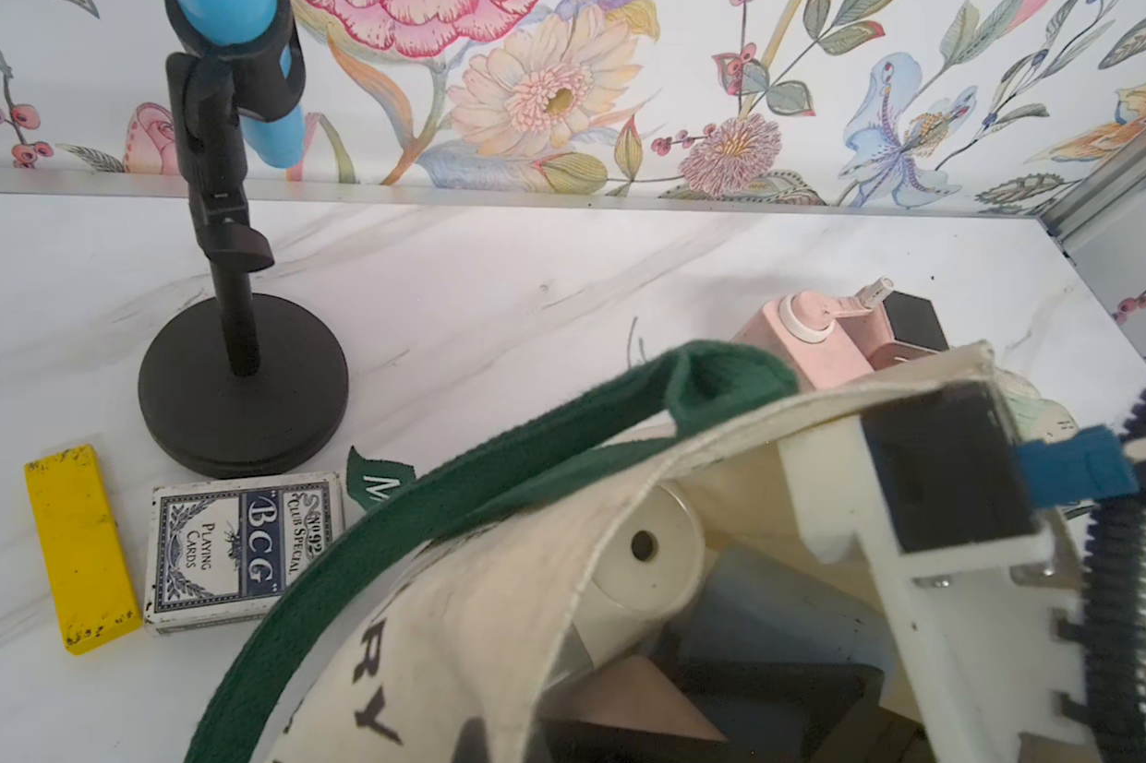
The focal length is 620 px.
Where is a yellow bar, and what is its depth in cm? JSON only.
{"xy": [79, 544], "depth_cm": 29.2}
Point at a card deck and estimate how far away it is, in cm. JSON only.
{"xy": [243, 551], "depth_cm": 30.2}
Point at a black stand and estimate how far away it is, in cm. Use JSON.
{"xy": [243, 400], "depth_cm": 33.8}
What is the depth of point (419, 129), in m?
0.44
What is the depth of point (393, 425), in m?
0.37
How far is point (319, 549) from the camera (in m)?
0.31
